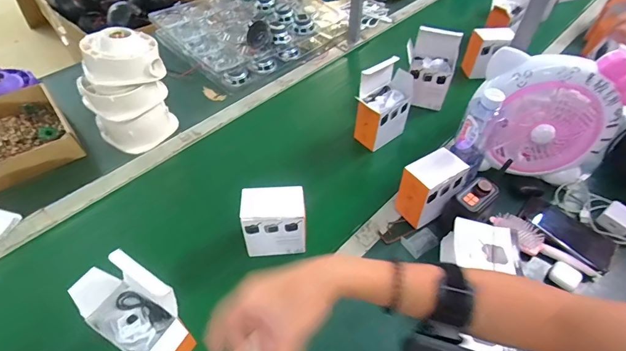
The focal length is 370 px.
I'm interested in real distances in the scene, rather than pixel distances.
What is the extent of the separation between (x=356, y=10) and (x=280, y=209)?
2.149 feet

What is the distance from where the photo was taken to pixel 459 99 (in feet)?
3.295

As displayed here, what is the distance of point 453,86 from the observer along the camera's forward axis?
1.005 m

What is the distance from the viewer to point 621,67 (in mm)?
607

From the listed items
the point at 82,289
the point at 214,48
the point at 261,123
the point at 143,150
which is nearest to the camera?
the point at 82,289

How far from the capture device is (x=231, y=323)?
37.8cm

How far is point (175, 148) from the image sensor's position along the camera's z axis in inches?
31.61

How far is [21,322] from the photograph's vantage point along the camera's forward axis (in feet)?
2.162

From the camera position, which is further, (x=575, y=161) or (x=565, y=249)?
(x=575, y=161)

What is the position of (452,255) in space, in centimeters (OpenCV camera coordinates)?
(22.6, 13.0, 59.8)

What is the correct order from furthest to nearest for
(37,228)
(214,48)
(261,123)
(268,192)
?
1. (214,48)
2. (261,123)
3. (37,228)
4. (268,192)

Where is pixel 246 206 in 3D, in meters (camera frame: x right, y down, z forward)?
(-0.103, 0.048, 0.589)

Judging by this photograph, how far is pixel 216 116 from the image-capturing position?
2.875 ft

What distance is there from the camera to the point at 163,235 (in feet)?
2.716

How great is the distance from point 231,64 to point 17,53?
1.916m

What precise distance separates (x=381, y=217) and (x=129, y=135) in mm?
528

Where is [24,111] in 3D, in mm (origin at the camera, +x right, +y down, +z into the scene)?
(-623, -138, 838)

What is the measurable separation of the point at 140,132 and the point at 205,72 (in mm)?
259

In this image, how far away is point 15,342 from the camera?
2.135ft

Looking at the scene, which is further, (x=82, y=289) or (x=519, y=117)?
(x=519, y=117)

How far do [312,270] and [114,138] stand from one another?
628mm

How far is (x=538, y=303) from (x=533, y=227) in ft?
1.364

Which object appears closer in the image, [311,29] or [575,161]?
[575,161]
